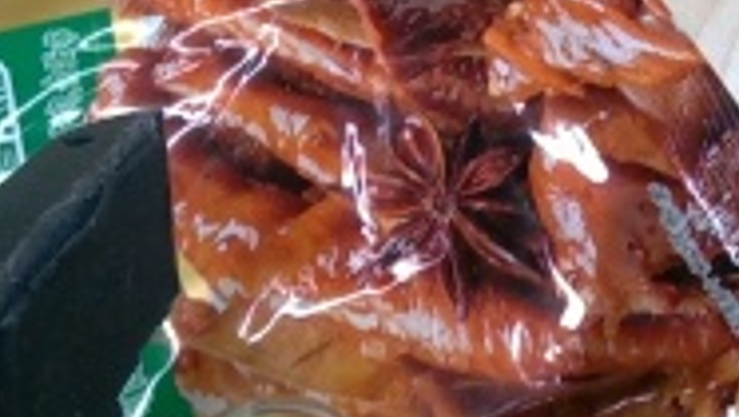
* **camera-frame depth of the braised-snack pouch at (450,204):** 128 mm
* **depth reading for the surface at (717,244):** 132 mm
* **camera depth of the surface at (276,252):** 123 mm
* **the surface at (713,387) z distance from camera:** 123 mm
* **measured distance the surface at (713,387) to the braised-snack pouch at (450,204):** 45 mm
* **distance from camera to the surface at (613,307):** 123 mm
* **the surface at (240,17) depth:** 139 mm
